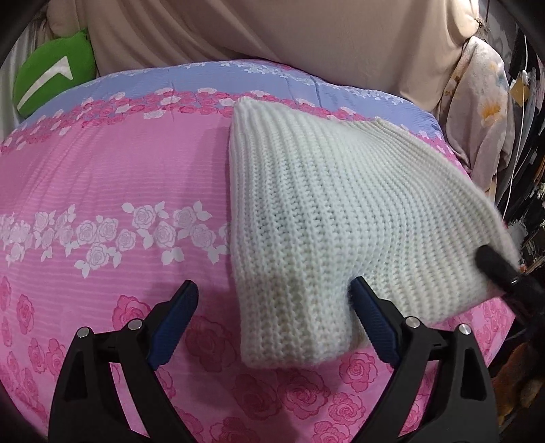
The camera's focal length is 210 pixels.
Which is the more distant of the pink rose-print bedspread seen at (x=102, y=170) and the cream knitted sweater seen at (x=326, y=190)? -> The pink rose-print bedspread, by depth.
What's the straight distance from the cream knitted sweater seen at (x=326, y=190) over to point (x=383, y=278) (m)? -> I'd say 0.067 m.
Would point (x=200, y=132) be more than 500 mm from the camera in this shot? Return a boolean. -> False
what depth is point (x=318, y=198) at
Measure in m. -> About 0.122 m.
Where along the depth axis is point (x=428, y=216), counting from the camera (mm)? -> Maybe 124 mm.
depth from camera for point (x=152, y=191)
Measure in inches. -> About 7.0 in.
